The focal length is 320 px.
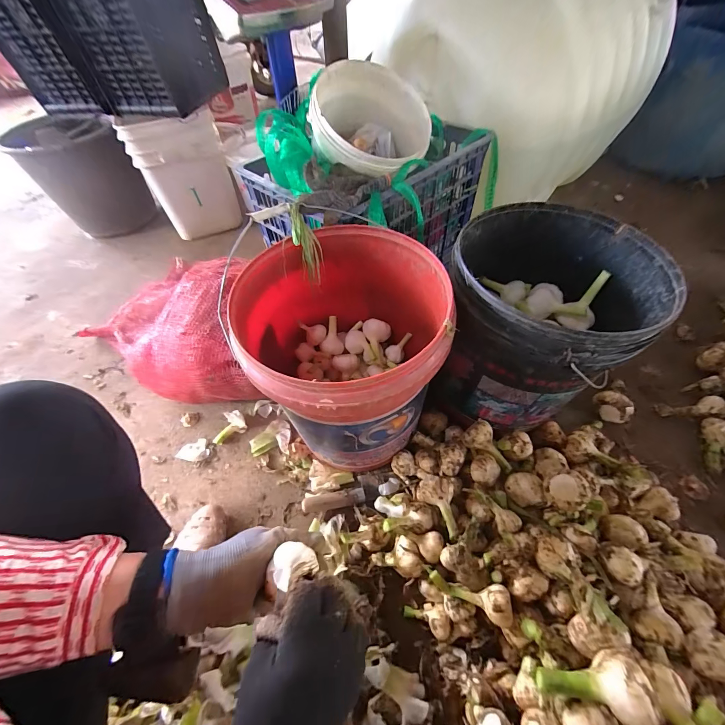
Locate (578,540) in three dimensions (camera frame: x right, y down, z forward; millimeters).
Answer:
(316, 261, 475)

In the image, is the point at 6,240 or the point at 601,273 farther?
the point at 6,240

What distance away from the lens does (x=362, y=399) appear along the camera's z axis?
371 mm

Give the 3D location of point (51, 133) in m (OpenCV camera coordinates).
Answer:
(-0.872, -0.642, 0.899)

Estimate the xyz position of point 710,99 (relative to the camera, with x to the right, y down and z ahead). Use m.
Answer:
(1.051, -0.795, 0.979)

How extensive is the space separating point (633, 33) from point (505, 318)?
910 mm

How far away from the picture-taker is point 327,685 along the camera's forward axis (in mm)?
206

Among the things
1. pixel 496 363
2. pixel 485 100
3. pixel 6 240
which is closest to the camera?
pixel 496 363

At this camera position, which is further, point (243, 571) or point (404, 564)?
point (404, 564)

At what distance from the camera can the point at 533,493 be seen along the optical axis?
535mm

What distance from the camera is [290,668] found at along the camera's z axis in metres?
0.202

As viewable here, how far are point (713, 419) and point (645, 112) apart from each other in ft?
3.348

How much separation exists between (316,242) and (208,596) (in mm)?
481

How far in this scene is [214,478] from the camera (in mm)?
671

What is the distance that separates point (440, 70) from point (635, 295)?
0.659 m

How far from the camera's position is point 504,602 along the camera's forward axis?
443 millimetres

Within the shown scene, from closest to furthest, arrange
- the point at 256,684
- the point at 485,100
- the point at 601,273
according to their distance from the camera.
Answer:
the point at 256,684 < the point at 601,273 < the point at 485,100

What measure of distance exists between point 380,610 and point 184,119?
1255 millimetres

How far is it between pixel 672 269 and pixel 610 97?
0.605m

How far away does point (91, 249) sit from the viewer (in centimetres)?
114.0

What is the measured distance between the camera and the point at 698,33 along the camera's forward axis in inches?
40.33

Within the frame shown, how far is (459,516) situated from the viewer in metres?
0.557

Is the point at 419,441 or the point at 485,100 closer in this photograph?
the point at 419,441
